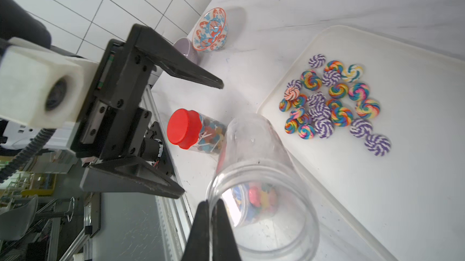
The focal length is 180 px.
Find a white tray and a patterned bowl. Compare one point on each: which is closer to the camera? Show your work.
White tray: at (406, 193), depth ≈ 21.8 cm
Patterned bowl: at (204, 39), depth ≈ 54.9 cm
Comparison: 21.8 < 54.9
Answer: white tray
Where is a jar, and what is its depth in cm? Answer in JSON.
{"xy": [195, 132], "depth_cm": 33.4}
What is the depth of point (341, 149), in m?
0.272
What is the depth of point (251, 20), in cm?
47.4
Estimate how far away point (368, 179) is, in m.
0.243
